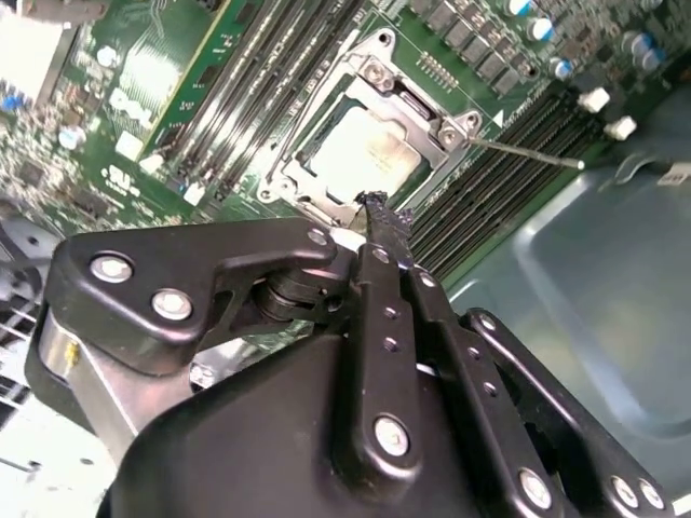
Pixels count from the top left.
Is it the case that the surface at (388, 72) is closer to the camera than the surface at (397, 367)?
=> no
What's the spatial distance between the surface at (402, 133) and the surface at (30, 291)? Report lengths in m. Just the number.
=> 0.254
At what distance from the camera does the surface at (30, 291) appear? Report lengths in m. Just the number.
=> 0.274
